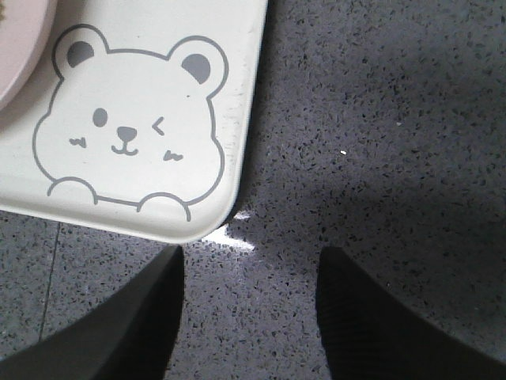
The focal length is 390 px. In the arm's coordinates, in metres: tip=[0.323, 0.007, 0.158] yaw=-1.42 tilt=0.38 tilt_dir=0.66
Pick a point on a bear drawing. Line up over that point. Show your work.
Bear drawing: at (130, 127)
Going straight down, the gripper lands at: (281, 229)
Offset right in the picture ≈ -0.085 m
Offset up in the picture ≈ 0.051 m
Picture right, in the arm's axes = (cos(yaw), sin(yaw)) = (cos(-1.42), sin(-1.42)) = (0.150, -0.989)
Picture up, in the arm's axes = (-sin(yaw), cos(yaw)) = (0.989, 0.150)
Move = offset right · picture right + offset up · picture up = -0.085 · (0.150, -0.989) + 0.051 · (0.989, 0.150) = (0.038, 0.092) m
New position = tip + move = (0.323, 0.007) + (0.038, 0.092) = (0.361, 0.099) m
Distance to move = √(0.038² + 0.092²) = 0.100 m
Already lined up (within 0.02 m)? 0.100 ≥ 0.02, so no
